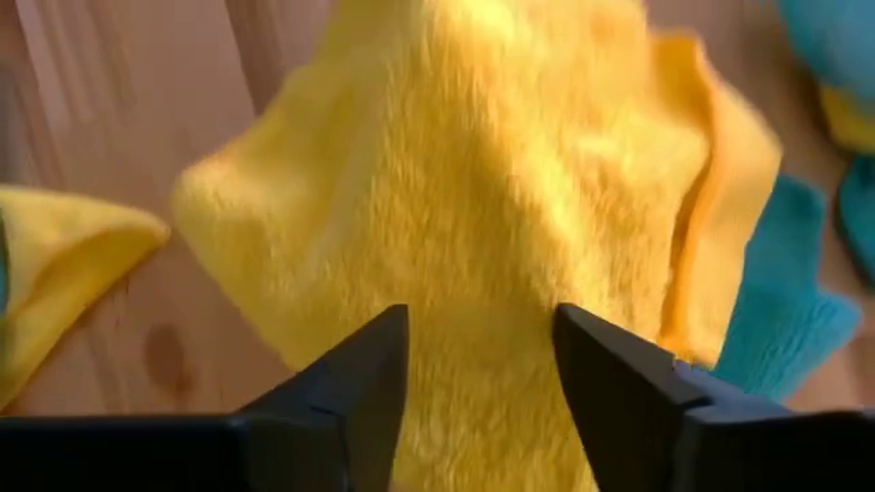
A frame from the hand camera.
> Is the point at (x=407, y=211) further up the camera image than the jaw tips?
yes
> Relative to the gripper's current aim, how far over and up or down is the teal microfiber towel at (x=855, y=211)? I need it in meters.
right: 0.164 m, then up: 0.004 m
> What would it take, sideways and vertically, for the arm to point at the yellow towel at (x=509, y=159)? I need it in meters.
right: 0.005 m, then up: 0.038 m
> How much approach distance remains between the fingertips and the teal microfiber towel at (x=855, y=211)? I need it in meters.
0.086 m
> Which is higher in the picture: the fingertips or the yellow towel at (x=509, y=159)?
the yellow towel at (x=509, y=159)
